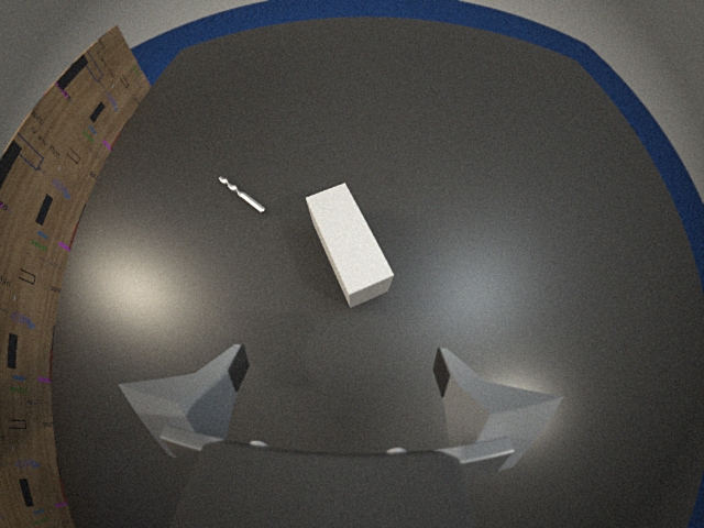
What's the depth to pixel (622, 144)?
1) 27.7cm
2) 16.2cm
1
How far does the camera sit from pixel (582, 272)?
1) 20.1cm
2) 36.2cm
1
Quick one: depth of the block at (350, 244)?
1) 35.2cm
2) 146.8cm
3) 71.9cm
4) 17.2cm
4
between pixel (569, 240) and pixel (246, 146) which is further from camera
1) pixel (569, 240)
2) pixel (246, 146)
2
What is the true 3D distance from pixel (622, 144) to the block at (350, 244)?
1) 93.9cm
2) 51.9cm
2
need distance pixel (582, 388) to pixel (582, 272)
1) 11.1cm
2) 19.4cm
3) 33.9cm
1
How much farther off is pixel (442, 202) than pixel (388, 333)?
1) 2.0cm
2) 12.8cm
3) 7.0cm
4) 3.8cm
4
